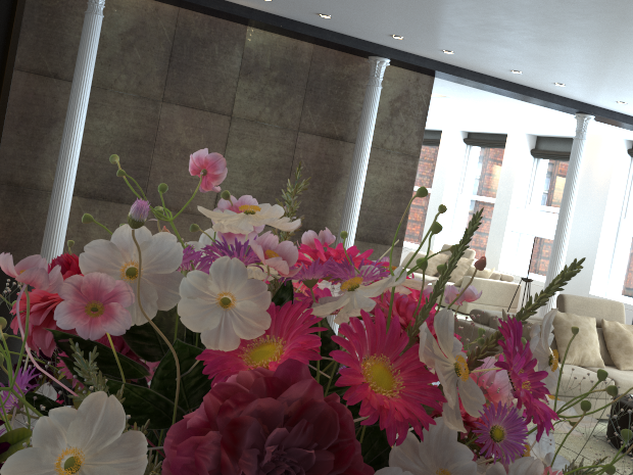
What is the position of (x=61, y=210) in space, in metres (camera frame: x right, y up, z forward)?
(-2.21, 0.23, 7.83)

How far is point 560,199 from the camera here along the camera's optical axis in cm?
1464

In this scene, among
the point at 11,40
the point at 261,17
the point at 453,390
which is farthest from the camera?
the point at 261,17

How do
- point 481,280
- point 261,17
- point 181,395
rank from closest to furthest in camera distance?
point 181,395
point 261,17
point 481,280

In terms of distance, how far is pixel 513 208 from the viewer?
1512cm

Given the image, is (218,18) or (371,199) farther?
(371,199)

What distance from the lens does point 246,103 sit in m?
8.87

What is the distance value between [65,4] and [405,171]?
13.1 ft

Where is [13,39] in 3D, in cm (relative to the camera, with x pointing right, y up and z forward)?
(-261, 171, 773)

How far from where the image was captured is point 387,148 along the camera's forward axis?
9728mm

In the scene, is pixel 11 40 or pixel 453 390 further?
pixel 11 40

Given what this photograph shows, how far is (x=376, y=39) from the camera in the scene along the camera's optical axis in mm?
8756

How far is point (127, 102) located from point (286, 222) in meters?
7.98

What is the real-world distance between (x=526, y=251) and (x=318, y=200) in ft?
22.0

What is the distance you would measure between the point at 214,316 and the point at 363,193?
9.19 meters

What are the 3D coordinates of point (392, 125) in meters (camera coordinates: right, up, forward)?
(0.82, 1.21, 9.72)

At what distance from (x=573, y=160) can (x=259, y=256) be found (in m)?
10.7

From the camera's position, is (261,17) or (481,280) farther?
(481,280)

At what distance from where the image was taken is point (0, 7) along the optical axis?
7867 millimetres

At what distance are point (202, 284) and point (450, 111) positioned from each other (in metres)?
13.7

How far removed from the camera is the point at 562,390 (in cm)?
716

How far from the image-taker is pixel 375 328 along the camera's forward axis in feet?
1.63

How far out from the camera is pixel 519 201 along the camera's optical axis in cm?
1516
